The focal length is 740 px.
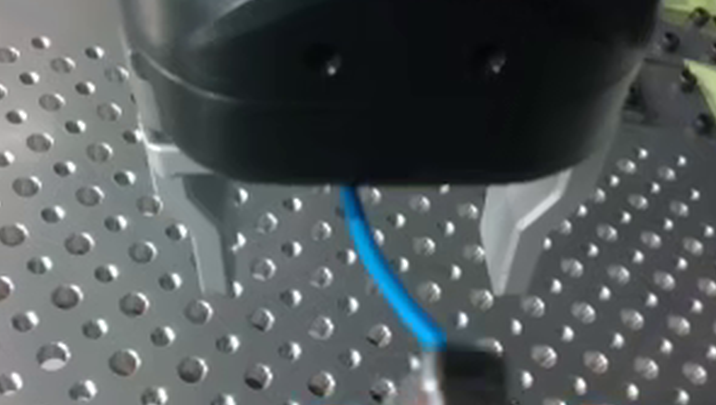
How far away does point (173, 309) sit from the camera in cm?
22.8

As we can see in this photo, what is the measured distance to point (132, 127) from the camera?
268mm

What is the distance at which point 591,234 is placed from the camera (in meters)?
0.30

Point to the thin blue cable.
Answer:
(382,272)

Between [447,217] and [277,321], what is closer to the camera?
[277,321]

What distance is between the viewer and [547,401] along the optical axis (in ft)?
0.81

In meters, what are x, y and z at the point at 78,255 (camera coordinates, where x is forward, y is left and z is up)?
(0.230, 0.089, -0.017)

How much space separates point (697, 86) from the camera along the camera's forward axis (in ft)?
1.28

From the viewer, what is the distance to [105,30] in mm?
295

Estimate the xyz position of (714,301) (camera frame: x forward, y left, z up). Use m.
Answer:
(0.300, -0.140, -0.039)

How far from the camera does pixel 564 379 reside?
255 mm

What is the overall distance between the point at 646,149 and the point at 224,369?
225 mm

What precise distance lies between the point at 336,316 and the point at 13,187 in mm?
115

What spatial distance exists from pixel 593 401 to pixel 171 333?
0.469 feet

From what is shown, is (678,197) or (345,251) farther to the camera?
(678,197)

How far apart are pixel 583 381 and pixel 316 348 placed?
9.5 centimetres

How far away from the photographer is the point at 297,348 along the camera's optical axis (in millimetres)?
233

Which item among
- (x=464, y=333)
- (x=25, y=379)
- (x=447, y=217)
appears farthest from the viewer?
(x=447, y=217)
